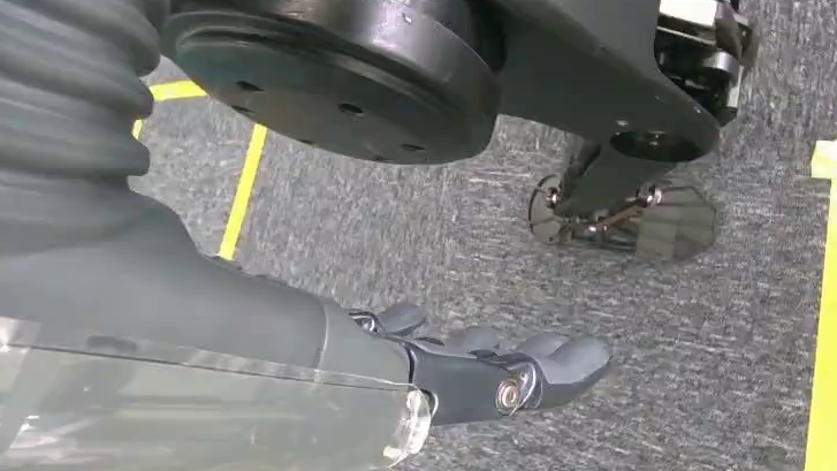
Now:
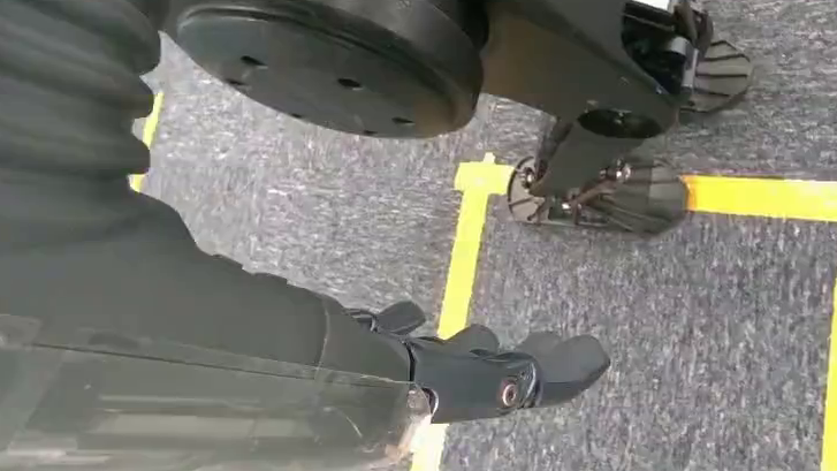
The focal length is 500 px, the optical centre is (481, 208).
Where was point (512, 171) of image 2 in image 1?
[534, 189]
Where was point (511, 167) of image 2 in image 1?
[533, 185]
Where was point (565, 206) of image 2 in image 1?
[591, 228]
